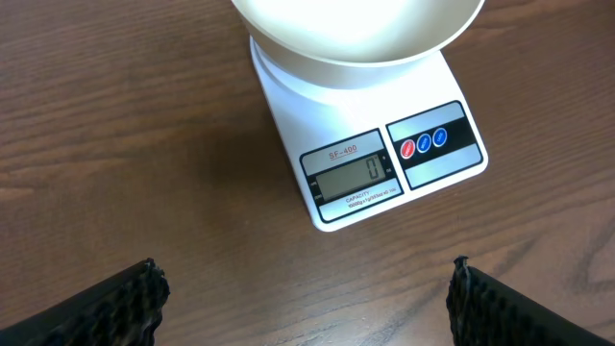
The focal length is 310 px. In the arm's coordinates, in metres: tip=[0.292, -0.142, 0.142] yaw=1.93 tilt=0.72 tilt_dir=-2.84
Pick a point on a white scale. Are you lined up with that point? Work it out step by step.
White scale: at (382, 142)
Going straight down, the gripper lands at: (297, 268)
Gap right in the picture ≈ 0.064 m
Gap up in the picture ≈ 0.096 m
Picture right, in the arm's axes = (cos(yaw), sin(yaw)) = (cos(1.93), sin(1.93)) = (-0.352, 0.936)
Picture up, in the arm's axes = (-sin(yaw), cos(yaw)) = (-0.936, -0.352)
Move = gap right × picture right + gap up × picture up = 0.064 × (-0.352, 0.936) + 0.096 × (-0.936, -0.352) = (-0.112, 0.026) m
New position = tip + move = (0.292, -0.142) + (-0.112, 0.026) = (0.180, -0.116) m
Length of the move = √((-0.112)² + 0.026²) = 0.115 m
Lined up (within 0.02 m)? 0.115 ≥ 0.02, so no
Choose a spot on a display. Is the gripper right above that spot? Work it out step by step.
Display: at (347, 178)
Going straight down, the gripper lands at: (297, 268)
Gap right in the picture ≈ 0.036 m
Gap up in the picture ≈ 0.067 m
Picture right, in the arm's axes = (cos(yaw), sin(yaw)) = (cos(1.93), sin(1.93)) = (-0.352, 0.936)
Picture up, in the arm's axes = (-sin(yaw), cos(yaw)) = (-0.936, -0.352)
Move = gap right × picture right + gap up × picture up = 0.036 × (-0.352, 0.936) + 0.067 × (-0.936, -0.352) = (-0.075, 0.010) m
New position = tip + move = (0.292, -0.142) + (-0.075, 0.010) = (0.217, -0.132) m
Length of the move = √((-0.075)² + 0.010²) = 0.076 m
Lined up (within 0.02 m)? 0.076 ≥ 0.02, so no
